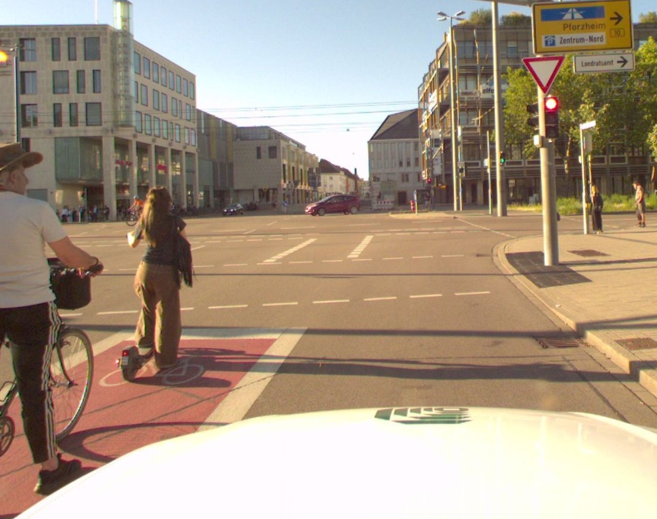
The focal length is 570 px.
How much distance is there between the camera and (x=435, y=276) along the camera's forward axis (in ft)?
33.1

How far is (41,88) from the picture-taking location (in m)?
64.8

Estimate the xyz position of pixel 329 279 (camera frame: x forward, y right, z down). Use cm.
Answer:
(1028, 7, 33)

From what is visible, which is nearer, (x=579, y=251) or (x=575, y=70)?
(x=575, y=70)

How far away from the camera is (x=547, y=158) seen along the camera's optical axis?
62366 millimetres

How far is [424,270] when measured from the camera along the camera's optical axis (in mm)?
10862

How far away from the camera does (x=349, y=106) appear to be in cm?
3368

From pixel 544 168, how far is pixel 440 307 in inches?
2393

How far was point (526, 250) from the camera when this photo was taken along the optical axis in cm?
1341

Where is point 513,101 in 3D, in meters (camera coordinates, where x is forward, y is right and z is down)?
(53.55, 18.36, -15.36)

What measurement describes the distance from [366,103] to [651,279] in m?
27.0

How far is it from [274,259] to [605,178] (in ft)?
201

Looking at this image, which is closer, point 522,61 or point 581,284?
point 581,284

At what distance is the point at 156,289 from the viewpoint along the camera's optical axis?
5520 mm

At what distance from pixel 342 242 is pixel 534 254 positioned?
691 cm

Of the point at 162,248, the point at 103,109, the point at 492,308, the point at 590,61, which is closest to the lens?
the point at 162,248

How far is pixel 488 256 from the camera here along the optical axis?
12.8 metres

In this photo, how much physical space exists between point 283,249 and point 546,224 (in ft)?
38.7

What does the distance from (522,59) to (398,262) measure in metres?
4.88

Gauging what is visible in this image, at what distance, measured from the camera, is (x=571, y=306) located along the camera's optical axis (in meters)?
7.05

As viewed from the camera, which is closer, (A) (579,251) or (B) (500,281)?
(B) (500,281)

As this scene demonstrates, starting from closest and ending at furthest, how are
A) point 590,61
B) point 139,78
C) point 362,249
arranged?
point 590,61
point 362,249
point 139,78

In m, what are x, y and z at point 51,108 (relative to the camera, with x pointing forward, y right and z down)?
(65.03, -29.06, -16.13)
